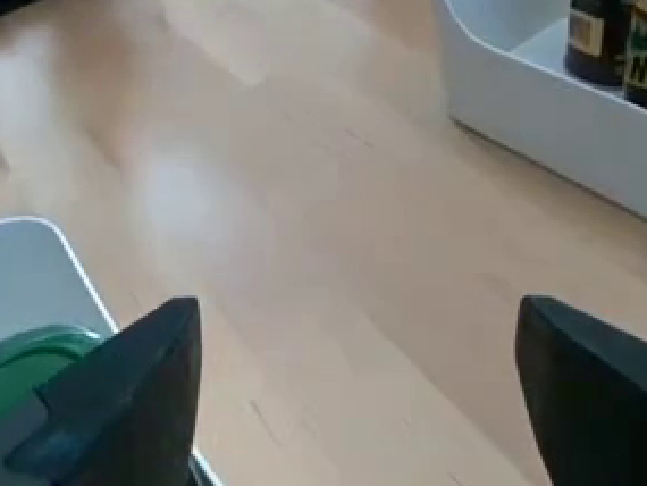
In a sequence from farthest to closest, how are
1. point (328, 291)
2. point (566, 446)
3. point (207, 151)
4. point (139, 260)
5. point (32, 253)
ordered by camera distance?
1. point (207, 151)
2. point (139, 260)
3. point (328, 291)
4. point (32, 253)
5. point (566, 446)

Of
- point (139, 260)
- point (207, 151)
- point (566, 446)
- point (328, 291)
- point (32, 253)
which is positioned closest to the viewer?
point (566, 446)

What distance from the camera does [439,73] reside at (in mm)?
419

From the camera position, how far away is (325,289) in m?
0.32

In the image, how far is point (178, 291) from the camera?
33.0 centimetres

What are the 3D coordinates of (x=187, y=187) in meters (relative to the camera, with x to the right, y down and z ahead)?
(-0.071, -0.029, 0.380)

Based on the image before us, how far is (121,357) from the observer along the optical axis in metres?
0.08

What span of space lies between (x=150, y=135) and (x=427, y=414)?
238 millimetres

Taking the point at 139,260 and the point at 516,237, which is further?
the point at 139,260

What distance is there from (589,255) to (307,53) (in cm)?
22.7

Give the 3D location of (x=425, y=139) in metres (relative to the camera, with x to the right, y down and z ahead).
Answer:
(0.052, -0.053, 0.378)

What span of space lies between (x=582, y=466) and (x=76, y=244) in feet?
1.02

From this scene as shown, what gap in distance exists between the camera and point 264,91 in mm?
433

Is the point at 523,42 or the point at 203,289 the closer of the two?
the point at 203,289

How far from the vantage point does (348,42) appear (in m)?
0.46

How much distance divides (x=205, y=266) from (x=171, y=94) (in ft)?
0.51

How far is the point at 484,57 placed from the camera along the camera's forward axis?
33.1 centimetres

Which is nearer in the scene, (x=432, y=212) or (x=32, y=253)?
(x=32, y=253)

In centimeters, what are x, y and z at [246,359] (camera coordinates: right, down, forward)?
(-3.1, 4.6, 29.7)

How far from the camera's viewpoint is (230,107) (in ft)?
1.40

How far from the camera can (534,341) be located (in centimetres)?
10.8

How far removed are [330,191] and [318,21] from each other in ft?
0.56

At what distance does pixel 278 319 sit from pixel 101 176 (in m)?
0.15
